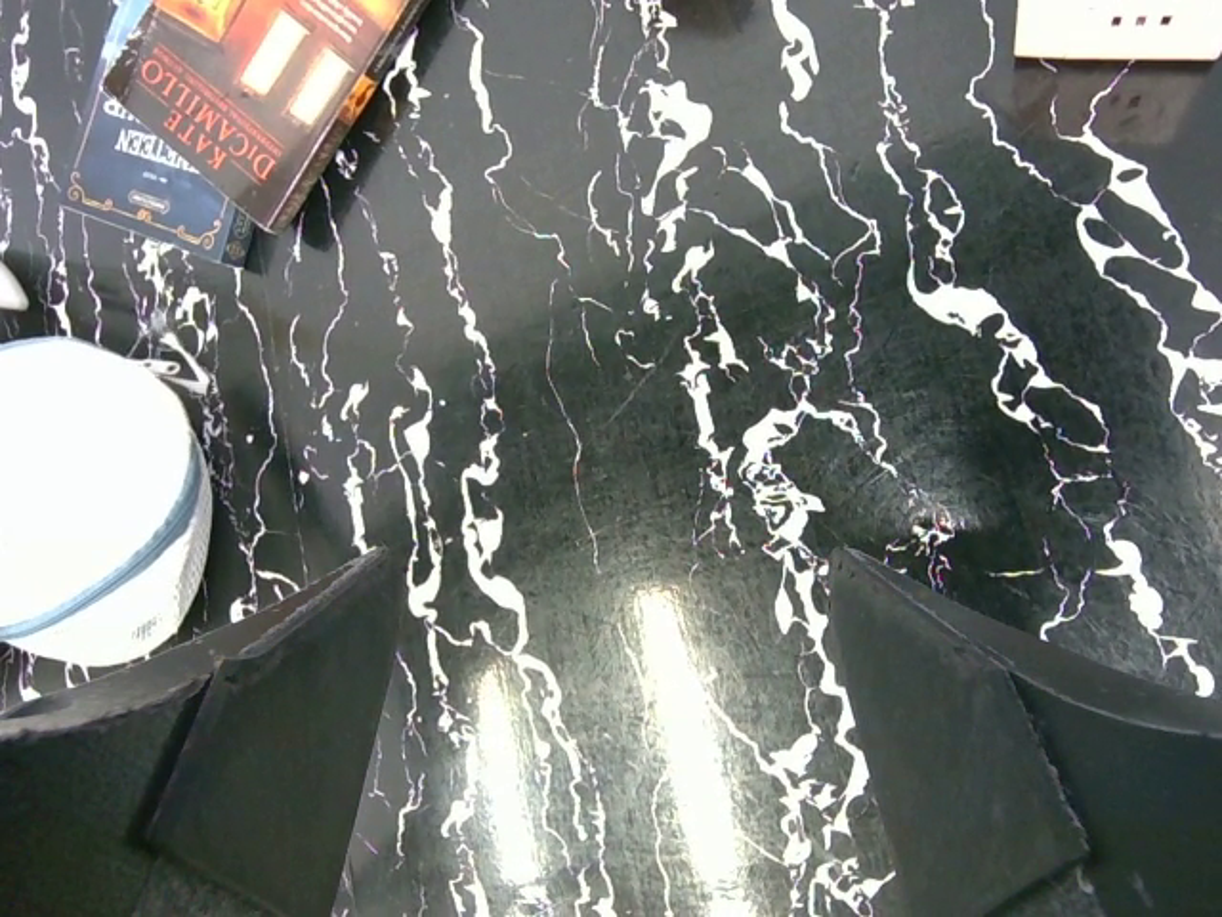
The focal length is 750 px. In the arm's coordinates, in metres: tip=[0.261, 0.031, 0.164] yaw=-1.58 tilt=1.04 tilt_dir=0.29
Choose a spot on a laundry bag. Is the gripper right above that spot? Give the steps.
Laundry bag: at (104, 472)
Where the gripper would land: (792, 553)
Error right in the picture: about -0.324 m
Error up in the picture: about 0.040 m
Picture right, in the arm's axes = (cos(yaw), sin(yaw)) = (cos(-1.58), sin(-1.58)) = (-0.009, -1.000)
Picture up, in the arm's axes = (-sin(yaw), cos(yaw)) = (1.000, -0.009)
Move = error right * picture right + error up * picture up = -0.324 * (-0.009, -1.000) + 0.040 * (1.000, -0.009) = (0.043, 0.324) m
Goal = tip + move = (0.261, 0.031) + (0.043, 0.324) = (0.304, 0.355) m
Length of the move = sqrt(0.043^2 + 0.324^2) = 0.327 m
Lined up (within 0.02 m)? 0.327 >= 0.02, so no
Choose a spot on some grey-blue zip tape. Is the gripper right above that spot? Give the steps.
Grey-blue zip tape: at (176, 524)
Where the gripper would land: (792, 553)
Error right in the picture: about -0.297 m
Error up in the picture: about 0.014 m
Picture right, in the arm's axes = (cos(yaw), sin(yaw)) = (cos(-1.58), sin(-1.58)) = (-0.009, -1.000)
Picture up, in the arm's axes = (-sin(yaw), cos(yaw)) = (1.000, -0.009)
Move = error right * picture right + error up * picture up = -0.297 * (-0.009, -1.000) + 0.014 * (1.000, -0.009) = (0.017, 0.297) m
Goal = tip + move = (0.261, 0.031) + (0.017, 0.297) = (0.278, 0.328) m
Length of the move = sqrt(0.017^2 + 0.297^2) = 0.297 m
Lined up (within 0.02 m)? 0.297 >= 0.02, so no
